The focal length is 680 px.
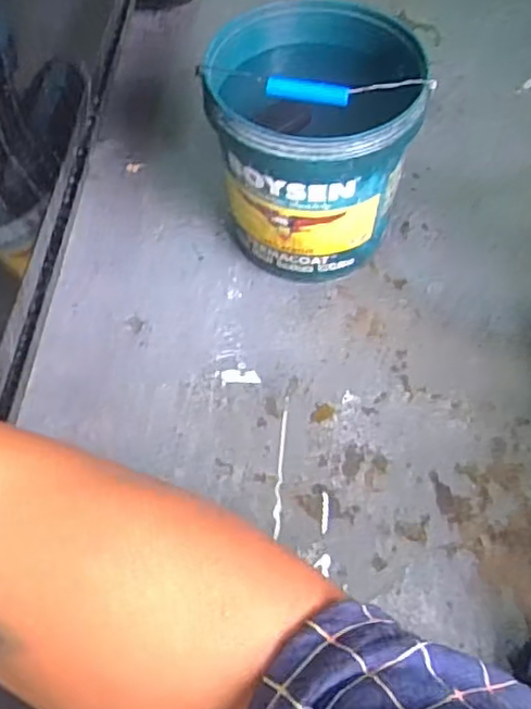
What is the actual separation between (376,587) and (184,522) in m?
0.666

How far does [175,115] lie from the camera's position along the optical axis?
4.426ft

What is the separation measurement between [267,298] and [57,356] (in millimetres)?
338

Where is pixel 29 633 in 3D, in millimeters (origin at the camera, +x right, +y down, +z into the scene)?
(-76, 89, 225)

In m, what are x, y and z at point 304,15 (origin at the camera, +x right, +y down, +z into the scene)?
(0.058, -0.500, 0.990)

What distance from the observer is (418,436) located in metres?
0.955

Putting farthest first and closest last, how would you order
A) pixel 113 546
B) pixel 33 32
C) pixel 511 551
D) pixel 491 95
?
pixel 491 95
pixel 511 551
pixel 33 32
pixel 113 546

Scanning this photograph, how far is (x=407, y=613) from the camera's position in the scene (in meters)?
0.828

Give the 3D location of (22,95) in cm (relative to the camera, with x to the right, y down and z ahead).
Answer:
(-22.3, -23.7, 62.5)

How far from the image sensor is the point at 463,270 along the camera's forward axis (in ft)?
3.736

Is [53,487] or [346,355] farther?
[346,355]

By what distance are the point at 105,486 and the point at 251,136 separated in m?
0.715

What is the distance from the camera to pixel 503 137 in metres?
1.344

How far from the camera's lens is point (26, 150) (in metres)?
0.635

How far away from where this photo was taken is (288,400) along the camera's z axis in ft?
3.291

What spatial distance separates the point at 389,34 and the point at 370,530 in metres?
0.692

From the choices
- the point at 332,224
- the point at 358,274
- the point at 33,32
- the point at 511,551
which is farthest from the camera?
the point at 358,274

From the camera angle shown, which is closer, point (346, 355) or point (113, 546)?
point (113, 546)

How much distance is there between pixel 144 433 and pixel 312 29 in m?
0.644

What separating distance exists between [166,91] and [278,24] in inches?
18.27

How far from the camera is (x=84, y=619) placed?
227 mm

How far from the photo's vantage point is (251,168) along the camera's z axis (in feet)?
3.044

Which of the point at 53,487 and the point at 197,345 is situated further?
the point at 197,345
